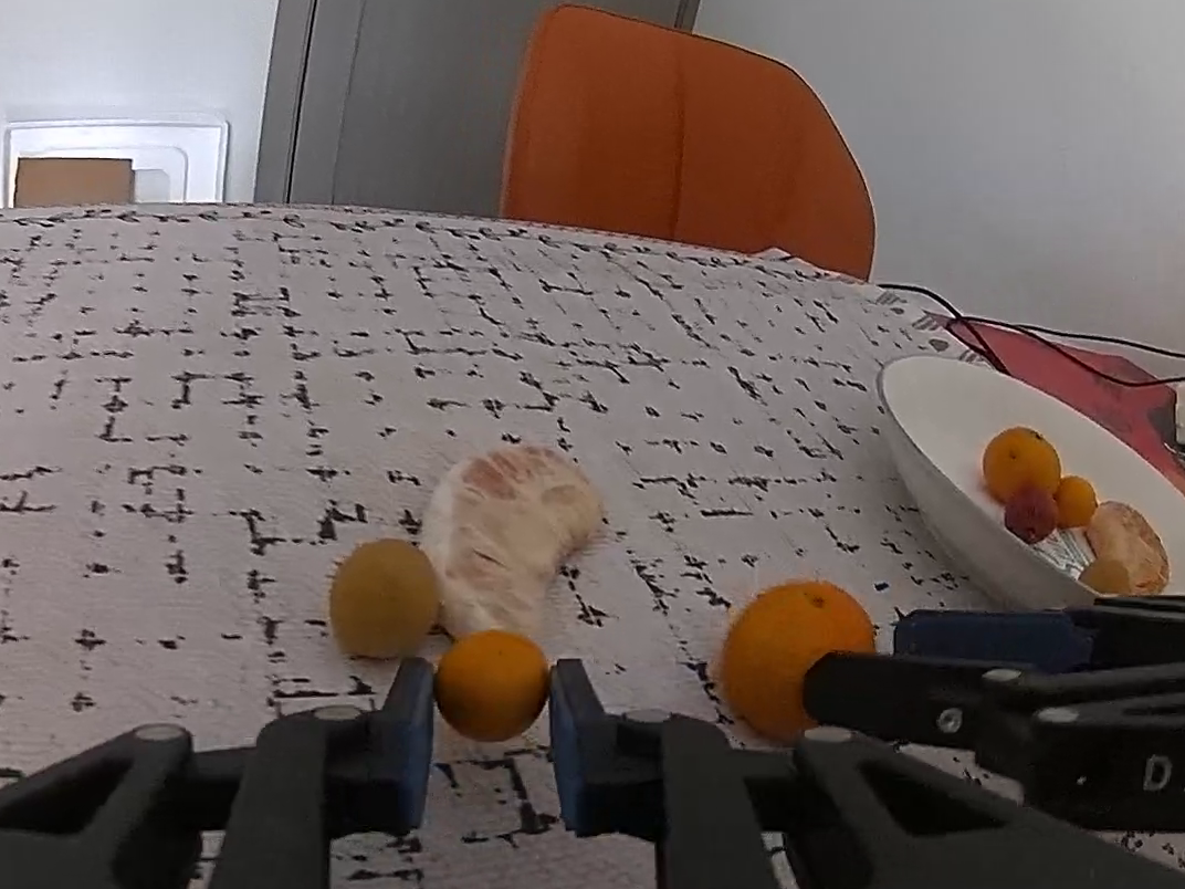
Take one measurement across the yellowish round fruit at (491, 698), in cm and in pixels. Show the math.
Actual size ~ 2.1 cm
Edges: (491, 630), (491, 742)
Size in pixels = 742 - 630 = 112 px
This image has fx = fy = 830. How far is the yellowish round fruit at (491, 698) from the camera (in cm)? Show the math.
Depth = focal length * actual size / size in pixels = 830 * 2.1 / 112 = 15.6 cm
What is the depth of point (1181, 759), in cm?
9.0
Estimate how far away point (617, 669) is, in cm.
20.9
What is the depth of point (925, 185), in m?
1.091
